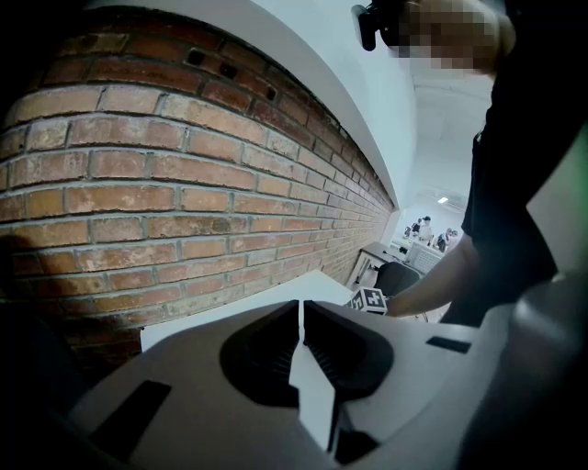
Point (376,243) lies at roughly 72.1 inches from the camera.
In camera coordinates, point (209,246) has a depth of 12.3 inches.
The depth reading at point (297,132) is 14.3 inches.
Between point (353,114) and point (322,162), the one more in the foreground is point (353,114).
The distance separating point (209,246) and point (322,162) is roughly 18.7 inches.
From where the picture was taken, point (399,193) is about 57.2 inches away.
